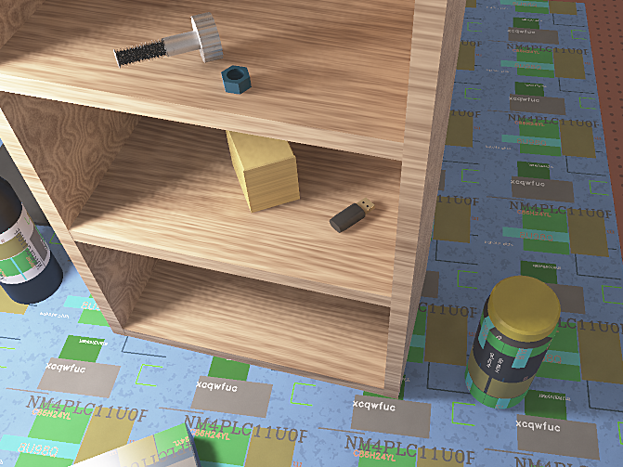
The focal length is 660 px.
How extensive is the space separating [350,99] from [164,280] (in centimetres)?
39.3

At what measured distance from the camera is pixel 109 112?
0.586 m

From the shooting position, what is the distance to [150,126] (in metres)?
0.634

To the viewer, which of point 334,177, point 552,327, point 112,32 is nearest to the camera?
point 112,32

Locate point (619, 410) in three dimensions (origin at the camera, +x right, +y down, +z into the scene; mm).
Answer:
(295, 170, 619)

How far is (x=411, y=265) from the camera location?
0.463 metres

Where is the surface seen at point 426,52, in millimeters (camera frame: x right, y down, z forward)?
(56, -89, 323)

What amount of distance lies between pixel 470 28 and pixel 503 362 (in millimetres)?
619

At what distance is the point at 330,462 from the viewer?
1.990 ft

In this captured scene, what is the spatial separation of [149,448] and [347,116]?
36.5 centimetres

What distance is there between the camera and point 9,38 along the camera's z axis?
0.452 m

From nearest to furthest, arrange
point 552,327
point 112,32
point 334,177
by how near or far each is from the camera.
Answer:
1. point 112,32
2. point 552,327
3. point 334,177

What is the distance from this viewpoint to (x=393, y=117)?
0.388m

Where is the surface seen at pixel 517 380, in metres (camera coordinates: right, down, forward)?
(0.181, 0.129, 0.573)

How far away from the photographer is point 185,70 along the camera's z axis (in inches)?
16.69

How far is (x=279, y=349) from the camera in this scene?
66.4 centimetres

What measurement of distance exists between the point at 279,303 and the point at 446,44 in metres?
0.406

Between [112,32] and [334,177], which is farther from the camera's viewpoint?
[334,177]

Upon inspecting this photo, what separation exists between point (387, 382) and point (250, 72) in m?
0.329

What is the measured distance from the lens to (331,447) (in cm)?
61.5

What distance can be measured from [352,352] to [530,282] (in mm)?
198
